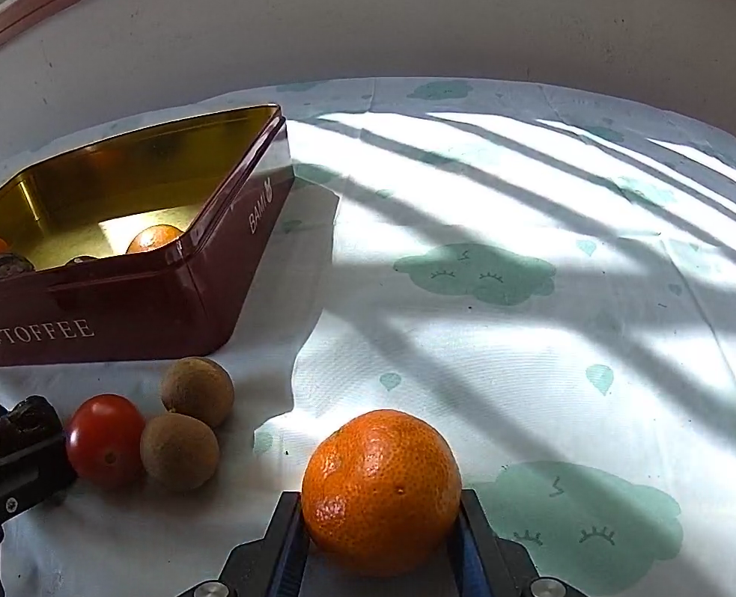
The depth gap between the orange at pixel (382, 491) and the farther pixel (39, 364) is 92 mm.
Judging by eye, pixel (408, 330) is 178 mm from the camera.
As for pixel (630, 122) and pixel (489, 145), the farther away is pixel (630, 122).
Seen from the camera, pixel (606, 546) lies at a depth of 105 mm.
Of pixel (382, 468) and pixel (512, 102), nearest the camera position is pixel (382, 468).
The straight-line distance between the orange at pixel (382, 491) and pixel (630, 122) is 475 mm.
